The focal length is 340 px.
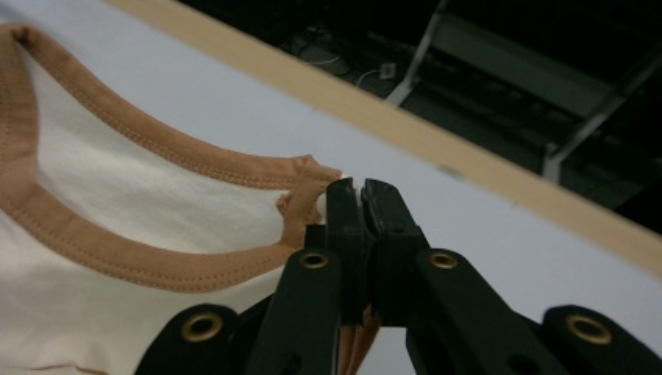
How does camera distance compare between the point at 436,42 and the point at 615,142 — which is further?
the point at 615,142

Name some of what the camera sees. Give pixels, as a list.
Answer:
- bodysuit [117, 194]

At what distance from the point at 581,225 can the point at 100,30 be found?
1.632 feet

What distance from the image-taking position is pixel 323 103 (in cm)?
34.7

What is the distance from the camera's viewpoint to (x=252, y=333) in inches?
2.50

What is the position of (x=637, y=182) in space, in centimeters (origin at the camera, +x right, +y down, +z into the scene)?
(147.1, -2.4, 161.2)

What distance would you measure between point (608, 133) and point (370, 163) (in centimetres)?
185.8

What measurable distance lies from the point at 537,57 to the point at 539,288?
1435 mm

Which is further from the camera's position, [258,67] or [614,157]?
[614,157]

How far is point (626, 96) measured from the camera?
49.97 inches

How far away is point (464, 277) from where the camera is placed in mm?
67

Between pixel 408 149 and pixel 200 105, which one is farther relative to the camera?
pixel 408 149

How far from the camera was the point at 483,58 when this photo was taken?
143.7 centimetres

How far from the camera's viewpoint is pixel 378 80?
1603 mm

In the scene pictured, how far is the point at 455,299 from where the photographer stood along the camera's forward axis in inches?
2.40

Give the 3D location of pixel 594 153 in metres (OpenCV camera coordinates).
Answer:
(1.324, -0.166, 1.690)

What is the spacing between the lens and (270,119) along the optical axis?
30.3cm

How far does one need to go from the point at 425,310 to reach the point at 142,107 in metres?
0.29
